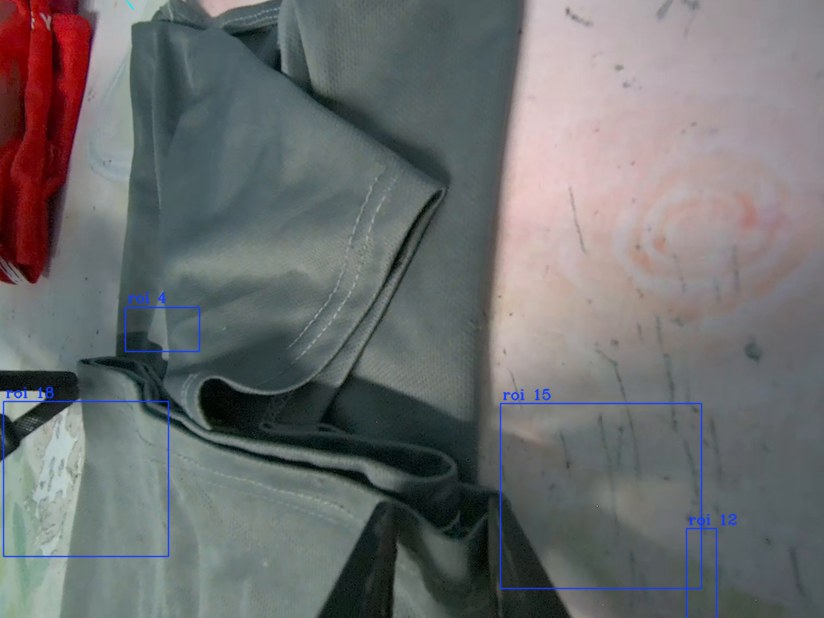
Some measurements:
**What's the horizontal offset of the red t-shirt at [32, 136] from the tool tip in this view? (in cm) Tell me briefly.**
Should be 28.0 cm to the left.

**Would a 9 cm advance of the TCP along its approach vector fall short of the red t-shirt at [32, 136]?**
yep

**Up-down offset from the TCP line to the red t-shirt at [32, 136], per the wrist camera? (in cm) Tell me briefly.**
7.1 cm up relative to the gripper axis.

